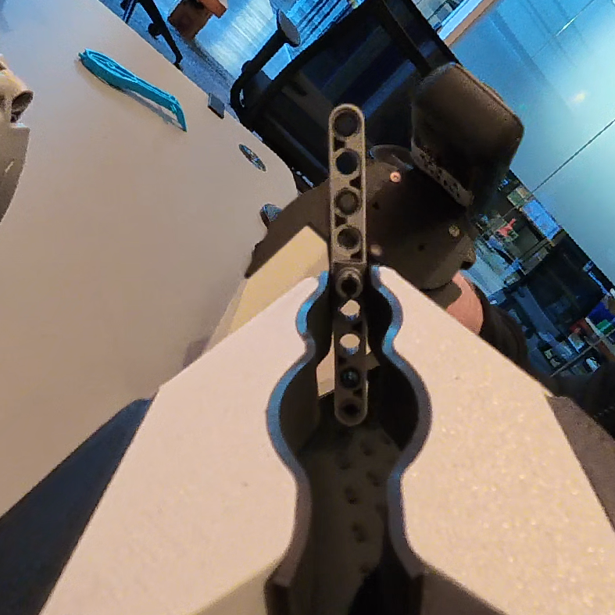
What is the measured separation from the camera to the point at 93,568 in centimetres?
7.0

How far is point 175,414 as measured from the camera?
92mm

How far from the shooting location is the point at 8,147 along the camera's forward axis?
0.17 m

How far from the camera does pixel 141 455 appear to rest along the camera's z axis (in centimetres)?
8.5
